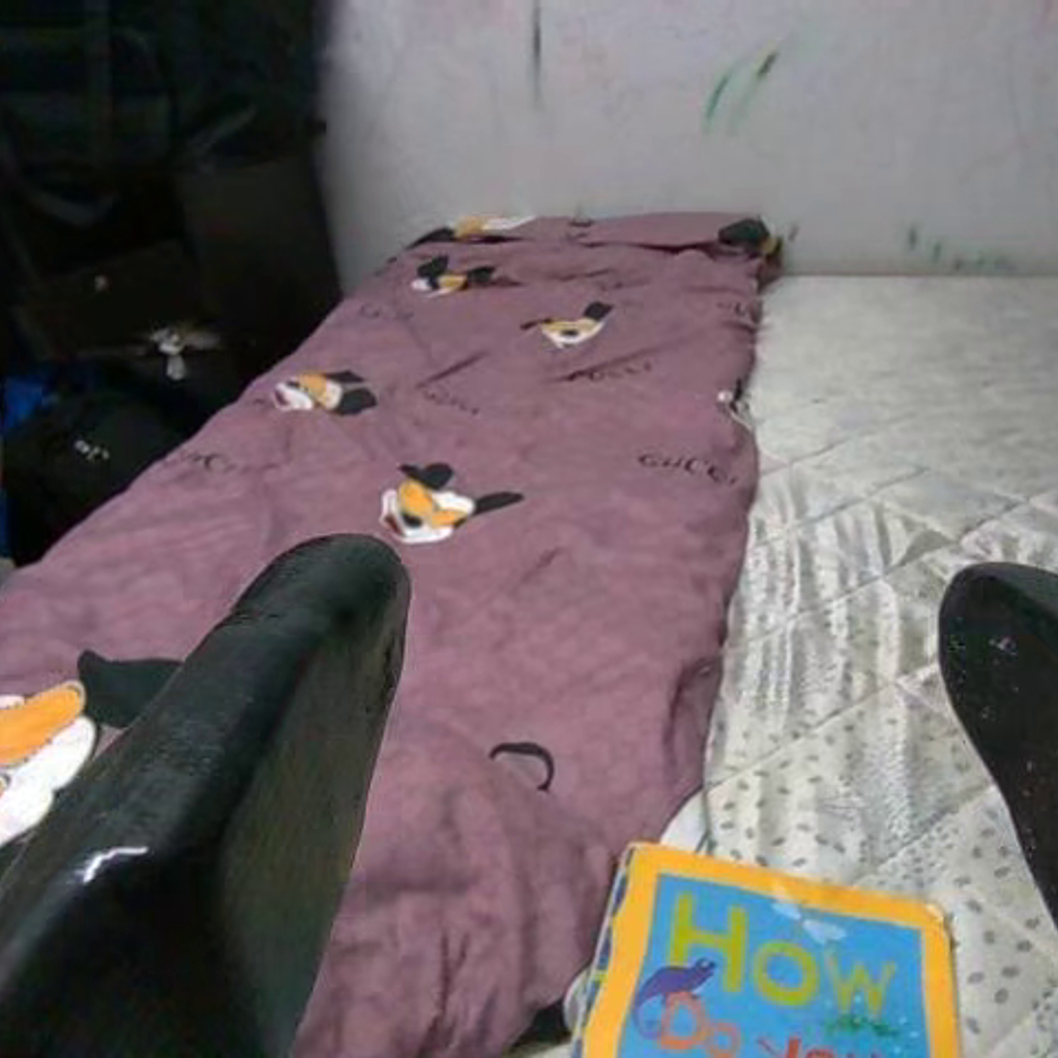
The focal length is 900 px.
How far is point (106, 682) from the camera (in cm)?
62.4
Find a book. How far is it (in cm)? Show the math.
Location: (776, 984)
Opposite edges: (600, 951), (951, 951)
Size in the image = 951 - 600 = 351 px
True size ≈ 17.1 cm
Depth = focal length · true size / size in the image = 900 · 17.1 / 351 = 43.8 cm
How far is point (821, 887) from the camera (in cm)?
47.0
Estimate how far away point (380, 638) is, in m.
0.092
